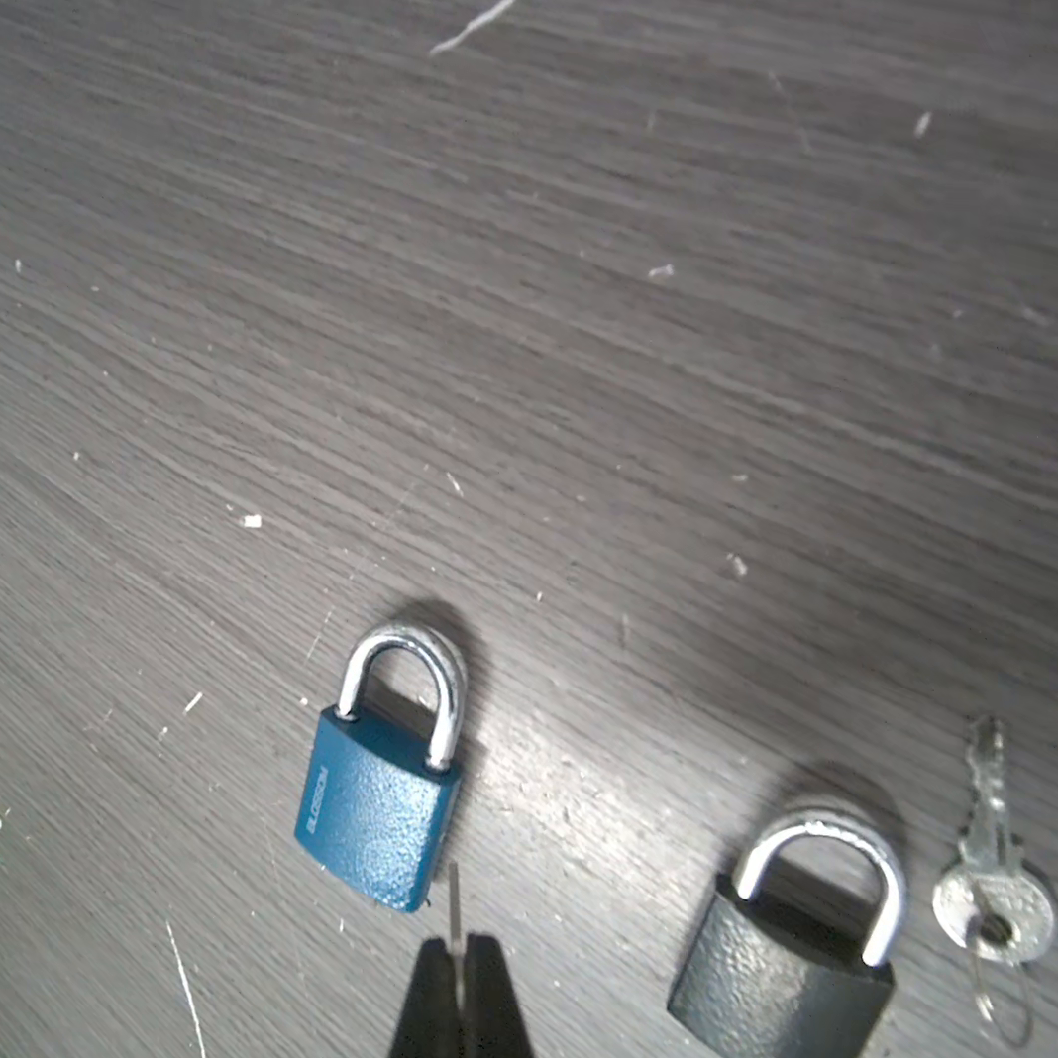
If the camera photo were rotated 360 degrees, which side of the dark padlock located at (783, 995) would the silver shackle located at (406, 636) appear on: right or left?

Left.

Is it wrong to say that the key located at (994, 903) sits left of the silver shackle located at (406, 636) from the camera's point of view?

Yes.

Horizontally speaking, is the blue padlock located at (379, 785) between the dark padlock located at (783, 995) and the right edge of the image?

No.

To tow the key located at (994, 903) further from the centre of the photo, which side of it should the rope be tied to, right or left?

Right.

